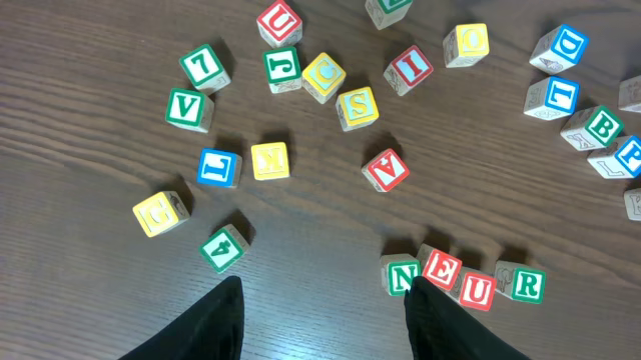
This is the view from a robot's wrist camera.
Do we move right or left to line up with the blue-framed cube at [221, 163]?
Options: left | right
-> left
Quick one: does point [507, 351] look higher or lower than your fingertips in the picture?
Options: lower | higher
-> lower
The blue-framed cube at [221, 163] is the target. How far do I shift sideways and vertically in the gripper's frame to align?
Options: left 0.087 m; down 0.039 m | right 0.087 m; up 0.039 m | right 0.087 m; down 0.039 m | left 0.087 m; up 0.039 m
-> left 0.087 m; down 0.039 m
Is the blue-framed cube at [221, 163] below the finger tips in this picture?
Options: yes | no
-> no
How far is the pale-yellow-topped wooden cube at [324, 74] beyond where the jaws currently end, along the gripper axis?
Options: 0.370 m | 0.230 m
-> 0.230 m
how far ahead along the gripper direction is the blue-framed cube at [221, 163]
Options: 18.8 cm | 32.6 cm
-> 18.8 cm
